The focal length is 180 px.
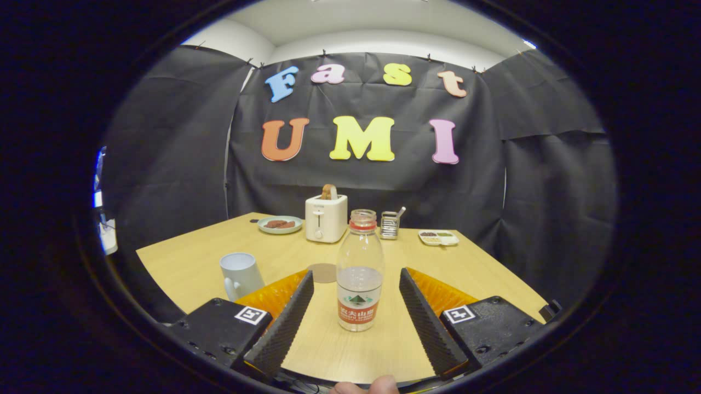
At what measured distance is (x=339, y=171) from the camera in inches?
37.20

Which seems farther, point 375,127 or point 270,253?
point 375,127

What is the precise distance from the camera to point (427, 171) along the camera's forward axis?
2.871 feet

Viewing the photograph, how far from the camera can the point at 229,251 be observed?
1.526ft

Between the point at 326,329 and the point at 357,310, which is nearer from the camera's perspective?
the point at 357,310

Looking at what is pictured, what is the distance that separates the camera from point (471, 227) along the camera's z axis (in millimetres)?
879

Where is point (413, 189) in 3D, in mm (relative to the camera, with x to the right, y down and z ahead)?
(303, -89, 901)

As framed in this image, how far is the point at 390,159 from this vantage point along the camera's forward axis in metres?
0.906

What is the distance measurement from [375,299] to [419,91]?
1.205 metres

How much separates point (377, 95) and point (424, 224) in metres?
0.911

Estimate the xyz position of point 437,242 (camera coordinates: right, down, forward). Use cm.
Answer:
(29.6, 15.8, 58.7)

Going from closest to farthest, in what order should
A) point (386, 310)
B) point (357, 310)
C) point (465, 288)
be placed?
1. point (357, 310)
2. point (386, 310)
3. point (465, 288)

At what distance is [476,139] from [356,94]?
789 mm

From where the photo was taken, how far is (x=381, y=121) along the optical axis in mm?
902

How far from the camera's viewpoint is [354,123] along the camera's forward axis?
36.43 inches

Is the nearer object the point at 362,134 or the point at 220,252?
the point at 220,252

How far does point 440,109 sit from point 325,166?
2.595ft

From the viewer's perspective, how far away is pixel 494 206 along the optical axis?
837 mm

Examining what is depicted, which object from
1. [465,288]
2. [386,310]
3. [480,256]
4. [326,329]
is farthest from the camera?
[480,256]

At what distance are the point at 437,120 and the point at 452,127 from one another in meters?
0.099

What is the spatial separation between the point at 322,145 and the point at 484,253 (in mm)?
973

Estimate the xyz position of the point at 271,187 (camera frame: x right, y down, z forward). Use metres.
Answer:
(-0.511, -0.111, 1.005)

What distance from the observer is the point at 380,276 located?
0.185 metres
